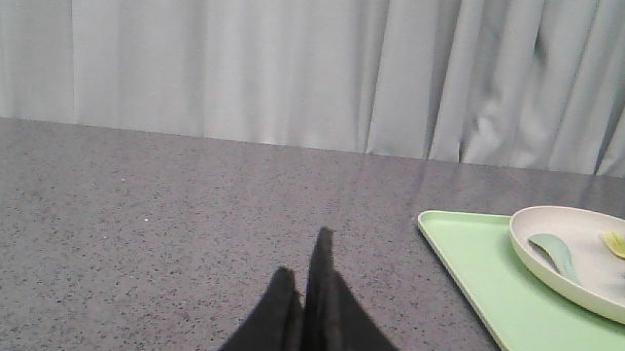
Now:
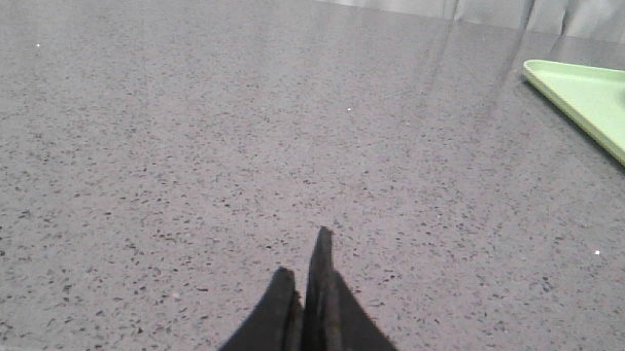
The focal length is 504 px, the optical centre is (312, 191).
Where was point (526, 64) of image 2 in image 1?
[421, 217]
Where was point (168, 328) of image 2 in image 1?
out of view
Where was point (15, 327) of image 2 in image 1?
out of view
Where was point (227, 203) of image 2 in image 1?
out of view
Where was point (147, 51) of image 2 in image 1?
[78, 235]
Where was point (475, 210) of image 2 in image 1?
out of view
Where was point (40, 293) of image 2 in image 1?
out of view
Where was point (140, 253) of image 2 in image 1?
out of view
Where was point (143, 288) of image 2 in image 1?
out of view
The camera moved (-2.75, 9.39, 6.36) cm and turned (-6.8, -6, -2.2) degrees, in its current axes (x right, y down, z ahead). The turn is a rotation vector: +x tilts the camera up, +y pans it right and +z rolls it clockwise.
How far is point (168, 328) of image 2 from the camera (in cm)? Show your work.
In image 1: out of view, so can't triangulate
Estimated depth ≈ 17.8 cm
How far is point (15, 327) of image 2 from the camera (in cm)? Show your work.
In image 1: out of view, so can't triangulate
Estimated depth ≈ 17.0 cm
